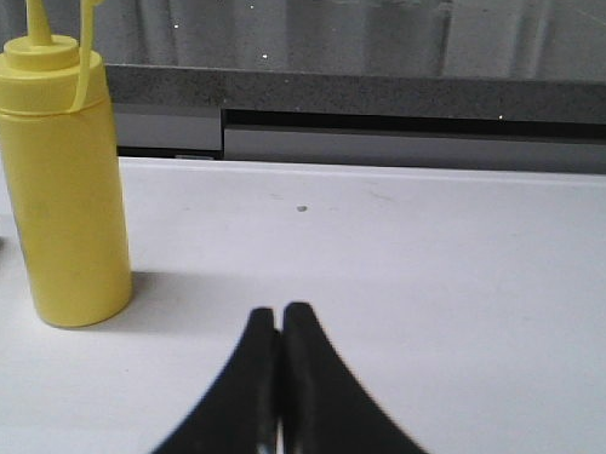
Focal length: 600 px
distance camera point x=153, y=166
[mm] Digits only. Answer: 576
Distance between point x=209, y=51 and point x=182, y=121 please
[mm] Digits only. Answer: 78
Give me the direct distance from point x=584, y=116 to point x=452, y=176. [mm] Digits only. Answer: 127
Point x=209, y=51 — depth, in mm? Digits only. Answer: 593
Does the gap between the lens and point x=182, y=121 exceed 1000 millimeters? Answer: nope
